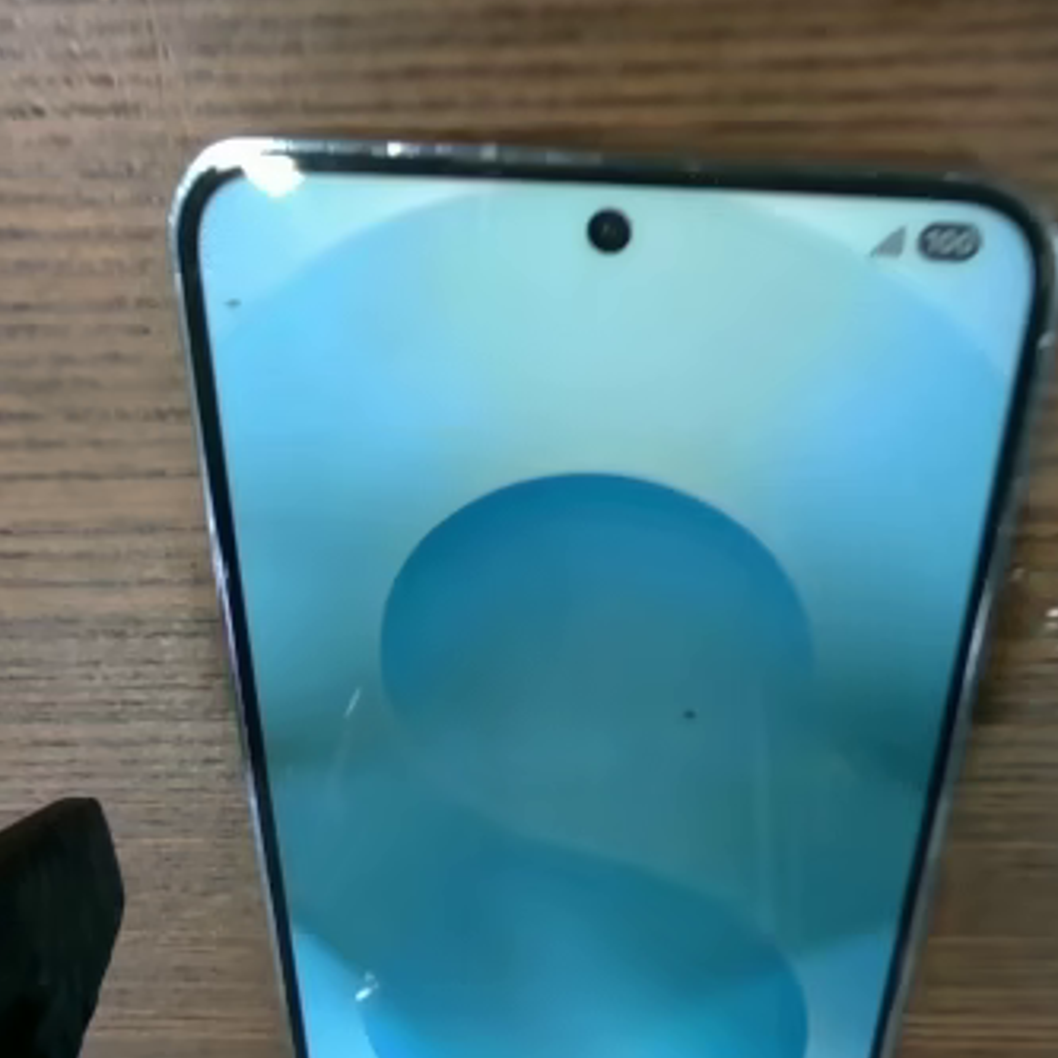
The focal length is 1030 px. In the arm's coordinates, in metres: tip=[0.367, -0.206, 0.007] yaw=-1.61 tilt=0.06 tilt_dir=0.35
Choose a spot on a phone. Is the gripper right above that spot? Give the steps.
Phone: pixel (608, 935)
Spot straight below the gripper: (617, 787)
Gap right in the image ≈ -0.001 m
Gap up in the image ≈ -0.020 m
Image right, in the arm's axes = (cos(yaw), sin(yaw)) = (cos(-1.61), sin(-1.61)) = (-0.039, -0.999)
Image up, in the arm's axes = (-sin(yaw), cos(yaw)) = (0.999, -0.039)
Move = gap right × image right + gap up × image up = -0.001 × (-0.039, -0.999) + (-0.020) × (0.999, -0.039) = (-0.020, 0.002) m
New position = tip + move = (0.367, -0.206) + (-0.020, 0.002) = (0.347, -0.204) m
Distance to move = √((-0.020)² + 0.002²) = 0.02010 m
Lined up (within 0.02 m)? 0.02010 ≥ 0.02, so no
